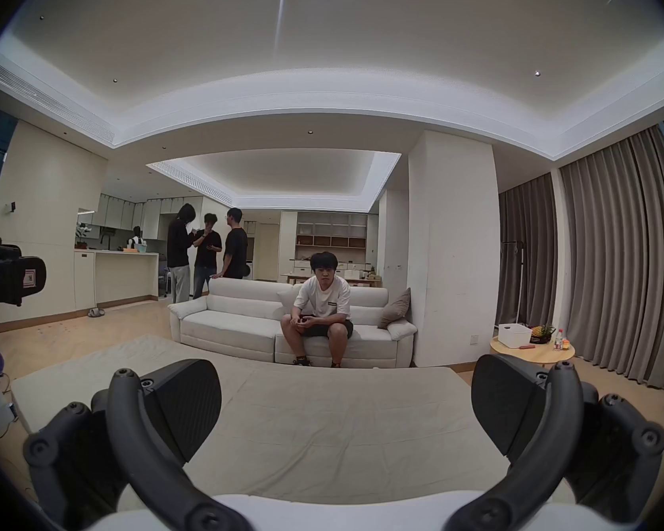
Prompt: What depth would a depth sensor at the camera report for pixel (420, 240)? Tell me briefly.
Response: Relative to the camera, pixel (420, 240) sits at a depth of 2.06 meters.

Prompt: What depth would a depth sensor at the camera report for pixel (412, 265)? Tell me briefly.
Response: Relative to the camera, pixel (412, 265) sits at a depth of 2.28 meters.

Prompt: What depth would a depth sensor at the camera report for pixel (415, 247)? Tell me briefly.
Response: Relative to the camera, pixel (415, 247) sits at a depth of 2.21 meters.

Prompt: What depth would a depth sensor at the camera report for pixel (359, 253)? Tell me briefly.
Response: Relative to the camera, pixel (359, 253) sits at a depth of 6.06 meters.

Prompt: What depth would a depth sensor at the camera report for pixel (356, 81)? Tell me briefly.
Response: Relative to the camera, pixel (356, 81) sits at a depth of 1.65 meters.

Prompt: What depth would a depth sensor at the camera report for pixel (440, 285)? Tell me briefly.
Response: Relative to the camera, pixel (440, 285) sits at a depth of 1.85 meters.

